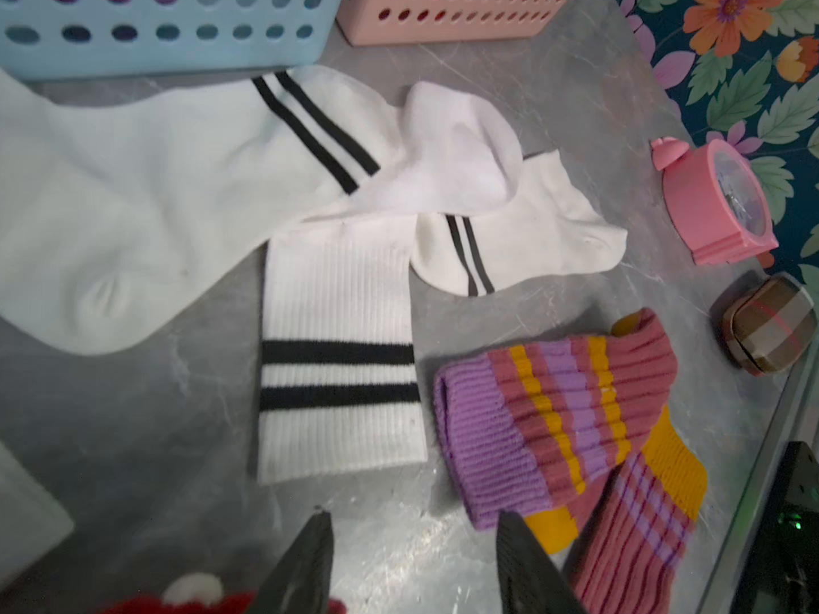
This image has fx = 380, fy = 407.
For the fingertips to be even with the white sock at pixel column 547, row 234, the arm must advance 19.6 cm.
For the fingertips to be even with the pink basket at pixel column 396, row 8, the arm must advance 21.2 cm.
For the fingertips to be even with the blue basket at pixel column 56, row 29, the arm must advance 10.1 cm.
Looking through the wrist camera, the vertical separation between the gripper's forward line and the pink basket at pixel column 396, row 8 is 13.8 cm up.
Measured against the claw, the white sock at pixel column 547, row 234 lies right.
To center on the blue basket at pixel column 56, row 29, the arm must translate left.
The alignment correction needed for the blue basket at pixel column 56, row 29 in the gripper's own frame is 12.9 cm left and 11.2 cm up.
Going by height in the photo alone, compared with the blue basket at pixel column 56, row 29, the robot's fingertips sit lower.
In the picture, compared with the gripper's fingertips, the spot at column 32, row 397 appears higher.
